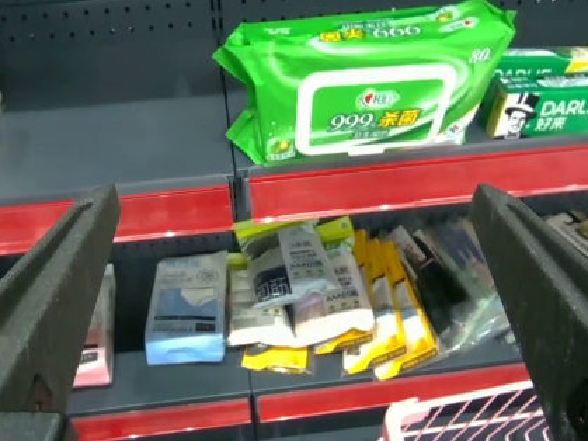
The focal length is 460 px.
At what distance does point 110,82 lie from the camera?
1.610ft

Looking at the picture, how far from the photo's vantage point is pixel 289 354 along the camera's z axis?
2.466 ft

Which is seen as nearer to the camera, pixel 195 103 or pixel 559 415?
pixel 559 415

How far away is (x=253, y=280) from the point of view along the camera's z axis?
29.62 inches

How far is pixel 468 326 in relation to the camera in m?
0.820

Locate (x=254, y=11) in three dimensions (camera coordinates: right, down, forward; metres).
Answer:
(-0.050, -0.265, 0.574)

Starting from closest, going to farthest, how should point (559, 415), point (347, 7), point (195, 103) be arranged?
point (559, 415), point (195, 103), point (347, 7)

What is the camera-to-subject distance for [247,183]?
37.7 cm

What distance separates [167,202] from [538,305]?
12.27 inches

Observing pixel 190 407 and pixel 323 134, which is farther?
pixel 190 407

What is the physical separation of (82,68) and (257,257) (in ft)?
1.328

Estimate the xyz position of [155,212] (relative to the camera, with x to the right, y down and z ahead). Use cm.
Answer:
(-11.5, -0.6, 36.9)

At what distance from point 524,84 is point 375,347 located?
18.99 inches

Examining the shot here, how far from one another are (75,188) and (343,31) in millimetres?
243

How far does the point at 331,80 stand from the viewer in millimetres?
324

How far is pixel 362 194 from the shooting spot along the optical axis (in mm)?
399

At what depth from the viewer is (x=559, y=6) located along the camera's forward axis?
2.149 ft
